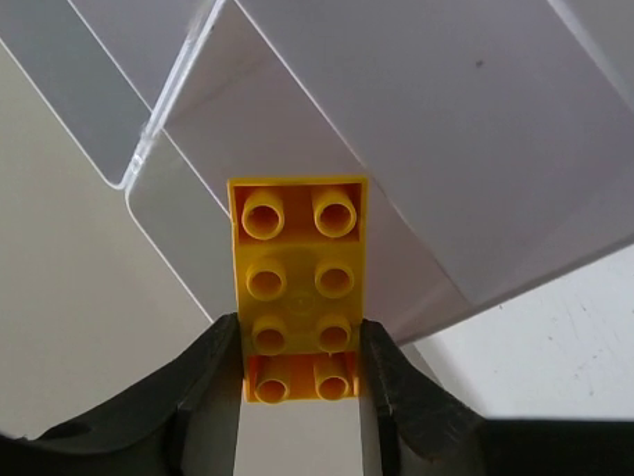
**Question:** Where along the depth axis is the spot at (68,437), counting from the camera in centimeters? Digits only.
**Answer:** 6.6

**Question:** Which is farther out, the spot at (301,433) or the spot at (125,22)?
**Answer:** spot at (301,433)

**Question:** How far apart, point to point, are the spot at (375,293) and the spot at (67,67) in centimeters? Digits only.
**Answer:** 14.5

